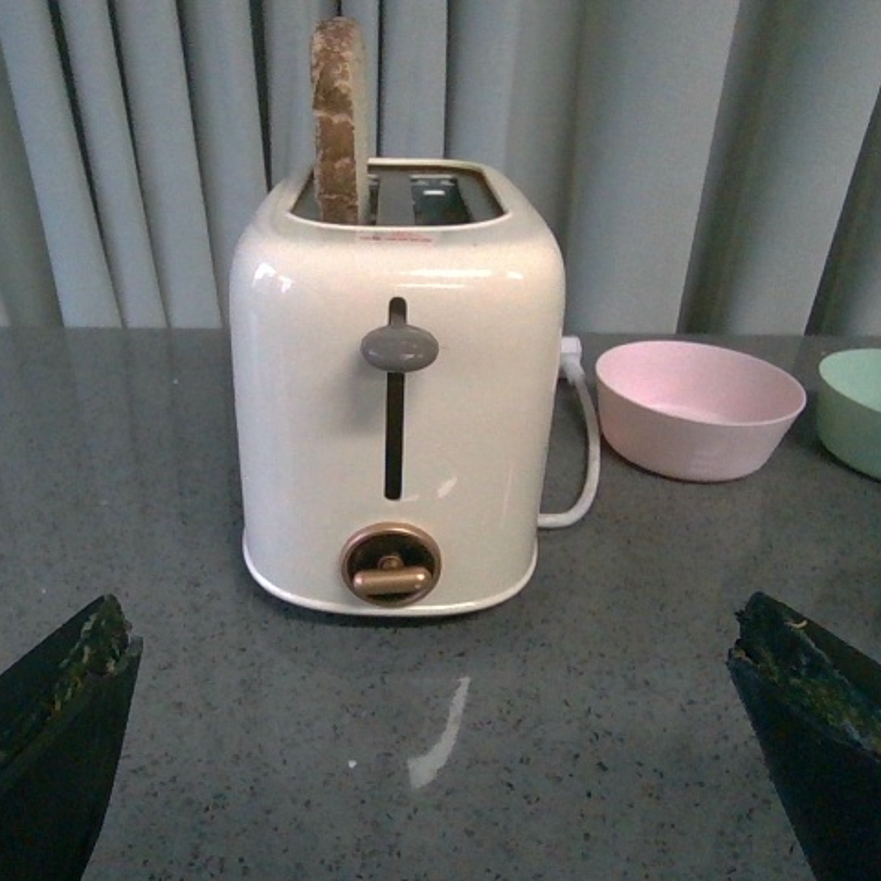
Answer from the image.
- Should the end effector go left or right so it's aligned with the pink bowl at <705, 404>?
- right
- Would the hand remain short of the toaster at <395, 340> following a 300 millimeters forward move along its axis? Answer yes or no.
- no
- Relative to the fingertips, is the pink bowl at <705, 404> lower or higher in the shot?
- higher
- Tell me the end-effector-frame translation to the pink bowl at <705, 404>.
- right: 222 millimeters, down: 143 millimeters, forward: 352 millimeters
